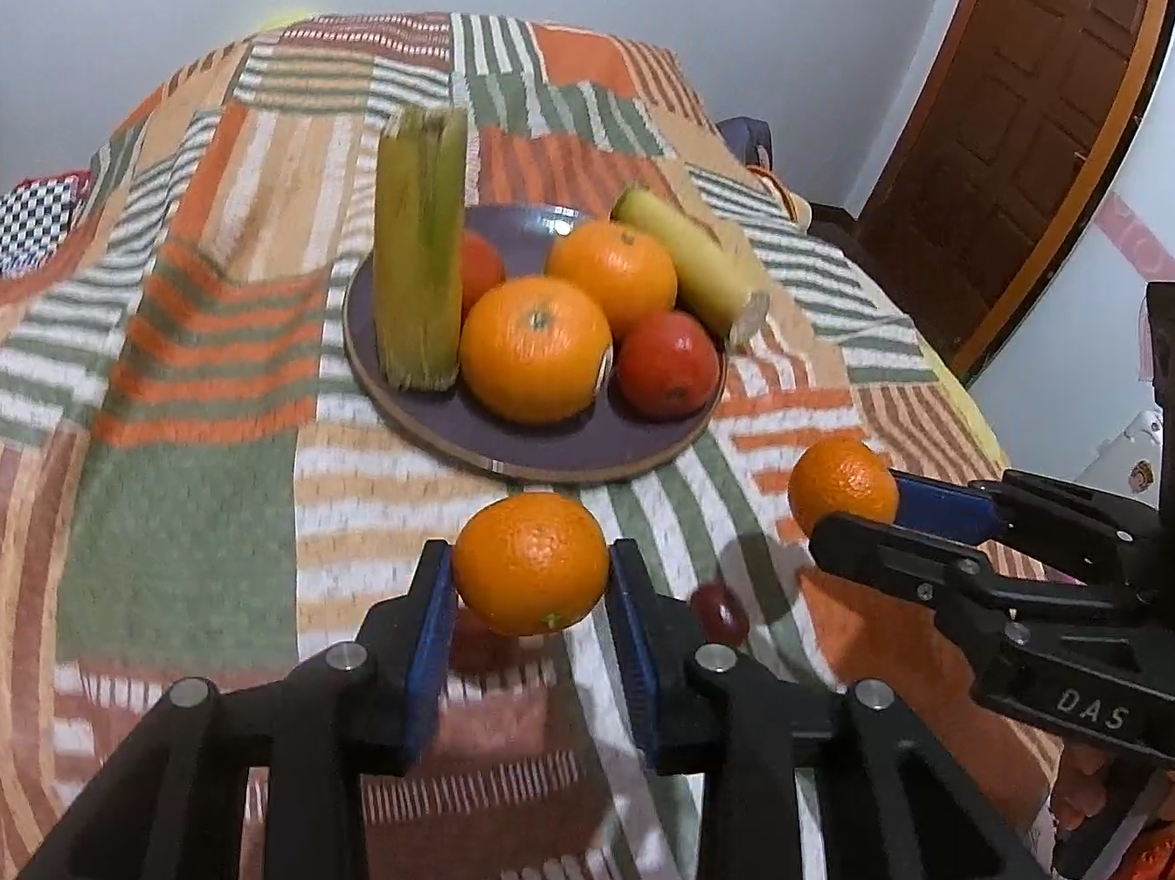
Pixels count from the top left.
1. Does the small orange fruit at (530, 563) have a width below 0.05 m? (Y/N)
Y
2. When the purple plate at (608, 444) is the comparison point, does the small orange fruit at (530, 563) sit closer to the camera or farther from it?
closer
